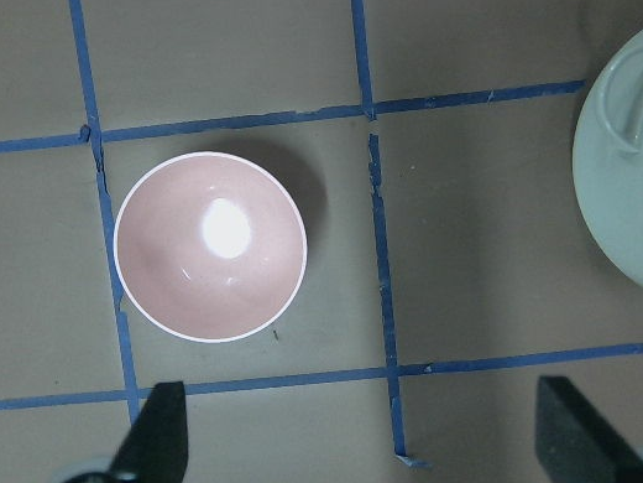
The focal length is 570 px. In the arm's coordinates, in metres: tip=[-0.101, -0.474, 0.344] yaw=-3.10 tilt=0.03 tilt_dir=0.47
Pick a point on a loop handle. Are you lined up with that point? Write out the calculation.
Loop handle: at (625, 100)
Going straight down, the gripper lands at: (336, 208)
Gap right in the image ≈ 0.203 m
Gap up in the image ≈ 0.087 m
Image right, in the arm's axes = (cos(yaw), sin(yaw)) = (cos(-3.10), sin(-3.10)) = (-0.999, -0.042)
Image up, in the arm's axes = (-sin(yaw), cos(yaw)) = (0.042, -0.999)
Move = gap right · image right + gap up · image up = 0.203 · (-0.999, -0.042) + 0.087 · (0.042, -0.999) = (-0.199, -0.095) m
Goal = tip + move = (-0.101, -0.474) + (-0.199, -0.095) = (-0.300, -0.569) m
Length of the move = √((-0.199)² + (-0.095)²) = 0.221 m
Lined up (within 0.02 m)? 0.221 ≥ 0.02, so no
